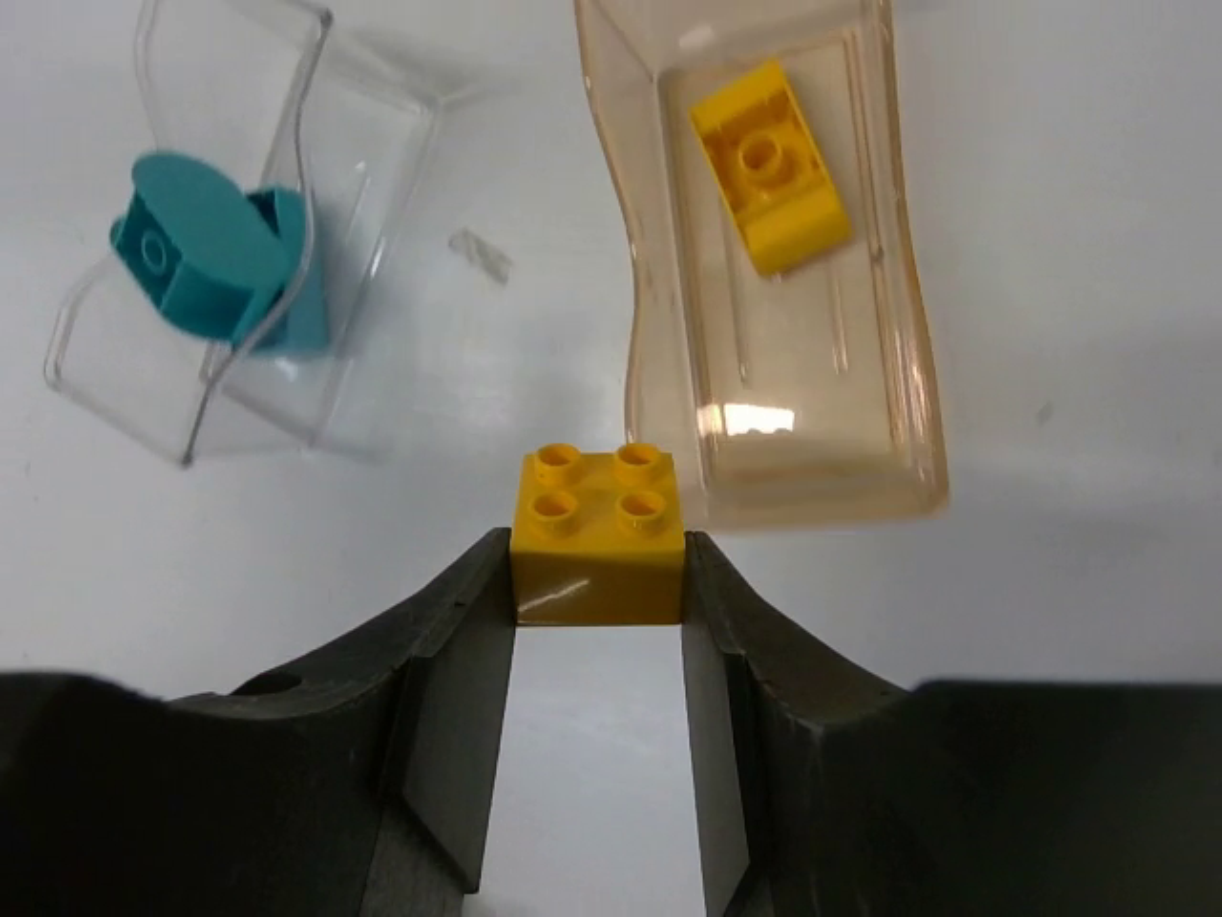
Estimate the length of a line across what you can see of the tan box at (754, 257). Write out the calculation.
Real span: about 9.3 cm
Endpoints: (635, 272), (909, 238)
Apparent span = sqrt((909 - 635)^2 + (272 - 238)^2) = 276 px
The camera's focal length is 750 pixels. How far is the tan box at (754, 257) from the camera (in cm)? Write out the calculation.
Distance from the camera = focal length * real span / apparent span = 750 * 9.3 / 276 = 25.3 cm
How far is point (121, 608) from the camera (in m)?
0.361
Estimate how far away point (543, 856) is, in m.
0.291
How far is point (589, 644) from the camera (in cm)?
28.1
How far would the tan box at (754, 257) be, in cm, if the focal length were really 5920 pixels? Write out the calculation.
Distance from the camera = focal length * real span / apparent span = 5920 * 9.3 / 276 = 199.5 cm
